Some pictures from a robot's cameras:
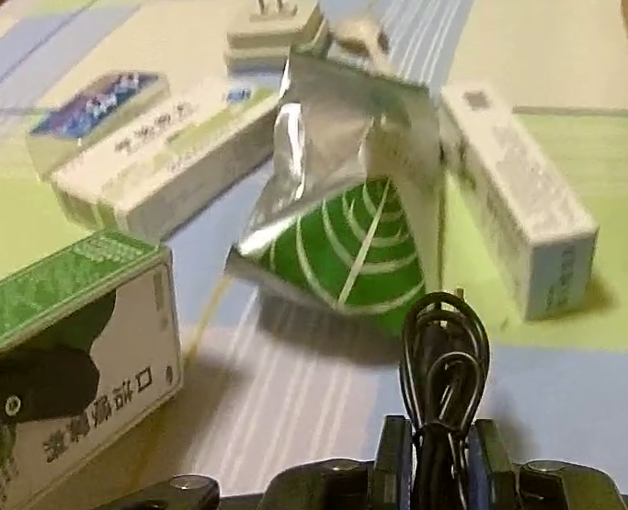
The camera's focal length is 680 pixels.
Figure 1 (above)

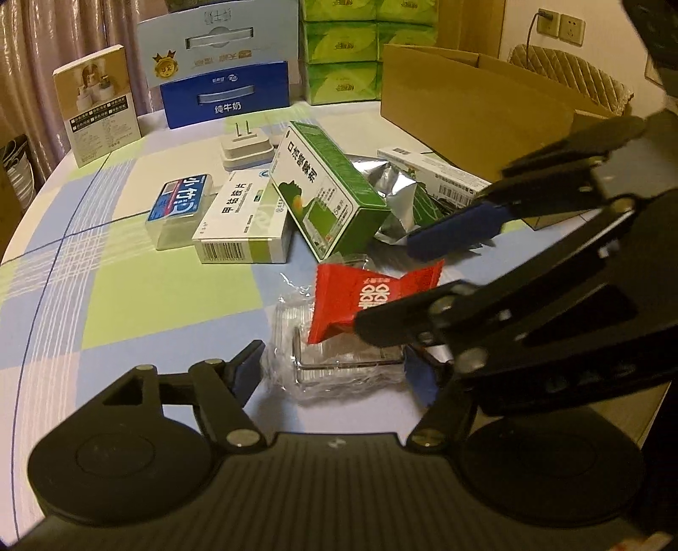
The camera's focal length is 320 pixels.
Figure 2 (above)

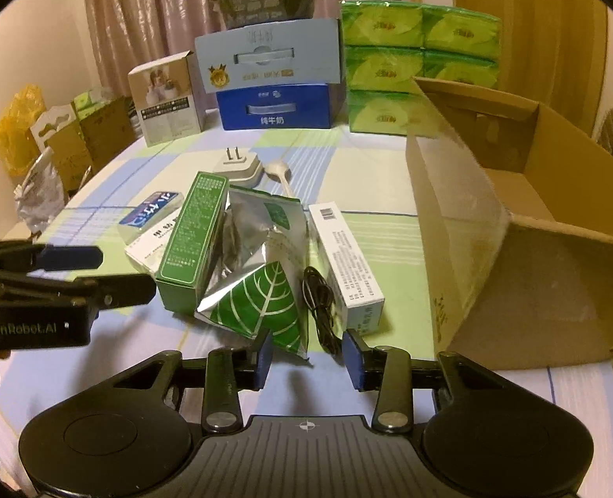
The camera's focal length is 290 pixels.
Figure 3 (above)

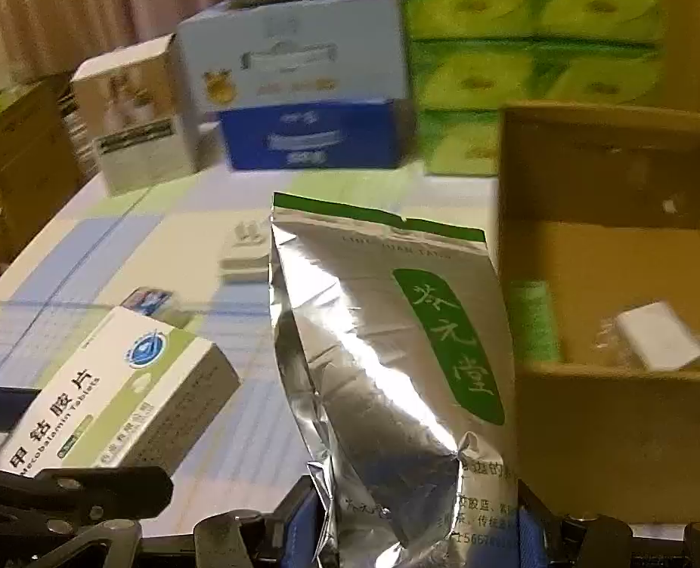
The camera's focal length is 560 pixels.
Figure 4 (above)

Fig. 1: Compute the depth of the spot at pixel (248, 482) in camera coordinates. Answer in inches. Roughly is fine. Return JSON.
{"result_in": 9}

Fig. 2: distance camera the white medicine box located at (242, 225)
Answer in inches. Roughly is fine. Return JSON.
{"result_in": 9}

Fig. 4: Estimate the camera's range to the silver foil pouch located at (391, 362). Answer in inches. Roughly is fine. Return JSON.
{"result_in": 5}

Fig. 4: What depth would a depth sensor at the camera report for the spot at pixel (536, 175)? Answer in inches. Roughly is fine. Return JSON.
{"result_in": 20}

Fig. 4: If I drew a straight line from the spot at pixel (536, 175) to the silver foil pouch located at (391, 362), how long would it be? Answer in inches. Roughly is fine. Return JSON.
{"result_in": 17}

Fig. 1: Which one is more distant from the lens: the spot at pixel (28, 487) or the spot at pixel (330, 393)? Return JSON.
{"result": "spot at pixel (330, 393)"}

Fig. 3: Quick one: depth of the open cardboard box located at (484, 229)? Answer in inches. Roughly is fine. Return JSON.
{"result_in": 5}

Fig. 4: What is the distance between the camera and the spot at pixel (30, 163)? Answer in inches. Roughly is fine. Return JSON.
{"result_in": 51}

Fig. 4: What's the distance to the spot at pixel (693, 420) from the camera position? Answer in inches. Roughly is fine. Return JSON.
{"result_in": 9}

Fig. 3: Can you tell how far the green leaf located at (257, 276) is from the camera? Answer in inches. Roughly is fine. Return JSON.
{"result_in": 8}

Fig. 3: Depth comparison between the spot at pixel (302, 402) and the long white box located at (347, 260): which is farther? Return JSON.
{"result": "long white box located at (347, 260)"}

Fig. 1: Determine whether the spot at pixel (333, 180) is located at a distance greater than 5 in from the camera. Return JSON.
{"result": true}

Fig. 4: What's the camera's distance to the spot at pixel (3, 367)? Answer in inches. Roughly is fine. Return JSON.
{"result_in": 20}

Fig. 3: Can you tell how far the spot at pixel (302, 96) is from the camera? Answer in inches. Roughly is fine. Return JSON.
{"result_in": 19}

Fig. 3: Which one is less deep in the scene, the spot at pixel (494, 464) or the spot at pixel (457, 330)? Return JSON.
{"result": "spot at pixel (494, 464)"}

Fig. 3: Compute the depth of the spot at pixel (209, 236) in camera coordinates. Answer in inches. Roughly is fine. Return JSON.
{"result_in": 8}

